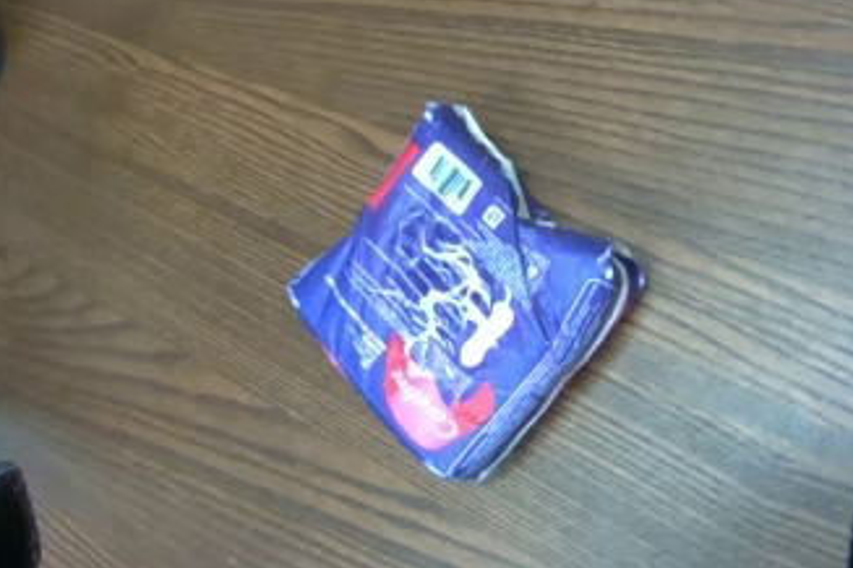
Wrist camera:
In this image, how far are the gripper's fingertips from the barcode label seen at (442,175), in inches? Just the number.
11.6
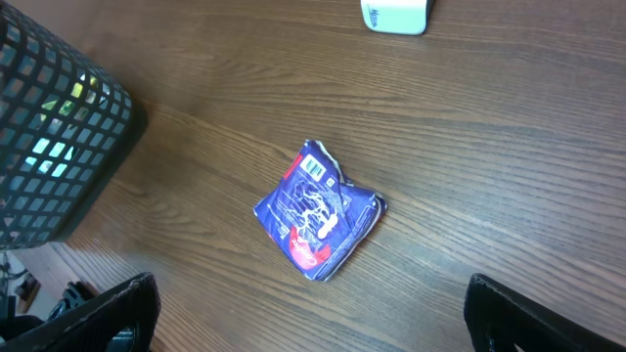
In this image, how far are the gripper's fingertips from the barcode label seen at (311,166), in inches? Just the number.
11.6
